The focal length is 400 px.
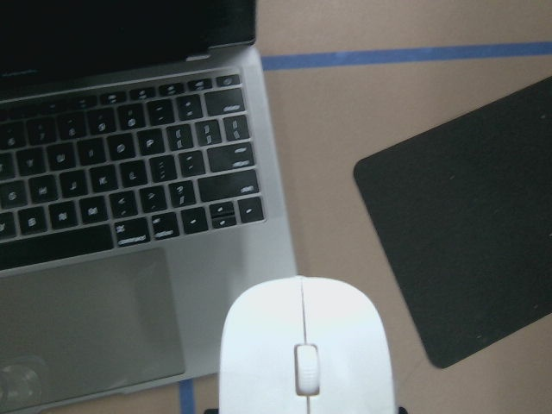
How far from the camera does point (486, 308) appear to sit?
29.7 centimetres

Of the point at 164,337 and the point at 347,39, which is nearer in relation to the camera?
the point at 164,337

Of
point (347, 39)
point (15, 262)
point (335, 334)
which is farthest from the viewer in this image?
point (347, 39)

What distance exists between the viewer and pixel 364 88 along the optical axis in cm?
28.9

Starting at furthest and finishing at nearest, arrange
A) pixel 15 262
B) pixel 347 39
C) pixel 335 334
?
pixel 347 39 > pixel 15 262 > pixel 335 334

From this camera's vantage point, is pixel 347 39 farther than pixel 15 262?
Yes

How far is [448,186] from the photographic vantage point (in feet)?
0.965

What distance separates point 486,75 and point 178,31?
0.224m

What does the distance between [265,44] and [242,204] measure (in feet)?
0.376

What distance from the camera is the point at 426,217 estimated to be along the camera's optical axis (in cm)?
29.2

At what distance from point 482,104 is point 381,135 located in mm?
82

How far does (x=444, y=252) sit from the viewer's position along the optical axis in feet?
0.963

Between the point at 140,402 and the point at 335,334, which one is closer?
the point at 335,334

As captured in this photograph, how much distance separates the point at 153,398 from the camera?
0.268m

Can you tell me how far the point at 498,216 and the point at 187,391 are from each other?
0.838 feet

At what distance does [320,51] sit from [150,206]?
0.528 feet

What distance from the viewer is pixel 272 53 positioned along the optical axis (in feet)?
0.926

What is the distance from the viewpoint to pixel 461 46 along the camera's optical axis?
296 mm

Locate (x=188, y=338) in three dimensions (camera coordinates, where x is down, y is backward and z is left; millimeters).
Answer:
(87, -268, 59)

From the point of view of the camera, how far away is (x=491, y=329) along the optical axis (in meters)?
0.297

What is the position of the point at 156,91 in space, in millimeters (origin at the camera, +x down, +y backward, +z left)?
(-77, -266, 79)

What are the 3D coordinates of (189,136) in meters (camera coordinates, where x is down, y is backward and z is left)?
(-0.048, -0.267, 0.058)

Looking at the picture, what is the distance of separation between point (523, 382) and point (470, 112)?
207 mm
